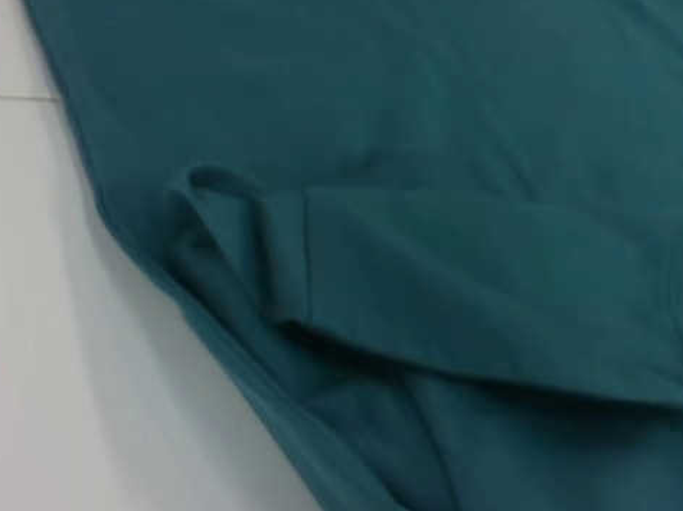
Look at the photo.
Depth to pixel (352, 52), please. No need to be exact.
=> 15 inches
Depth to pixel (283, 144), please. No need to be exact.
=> 13 inches
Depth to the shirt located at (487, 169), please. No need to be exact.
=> 14 inches
